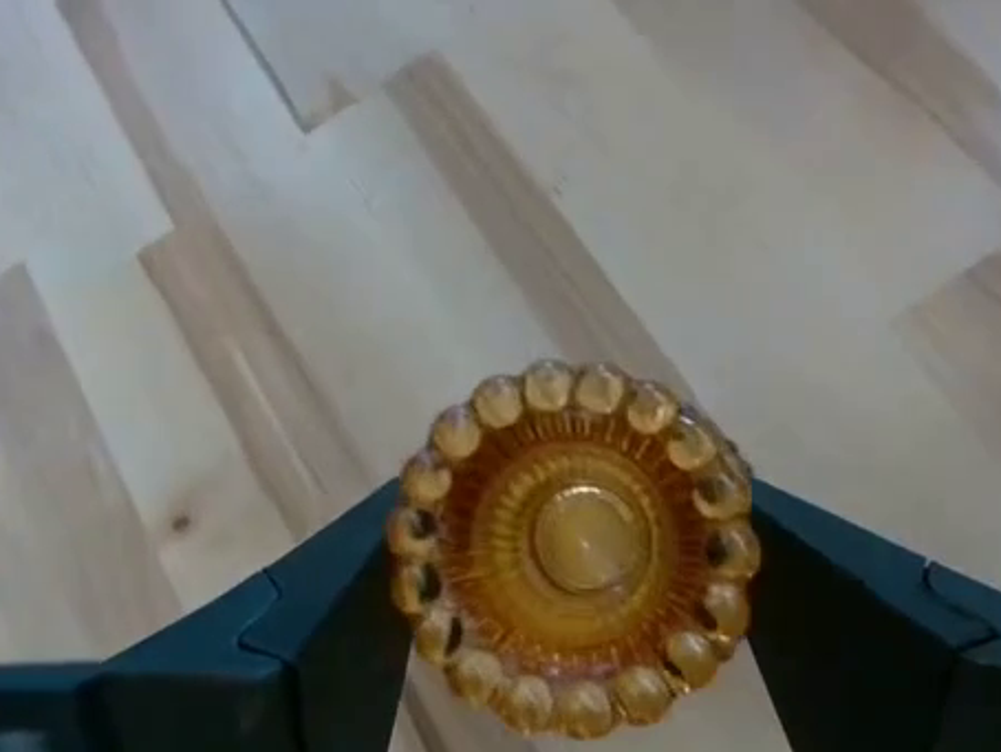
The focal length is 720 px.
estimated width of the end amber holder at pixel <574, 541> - 4 cm
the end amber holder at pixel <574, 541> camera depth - 9 cm
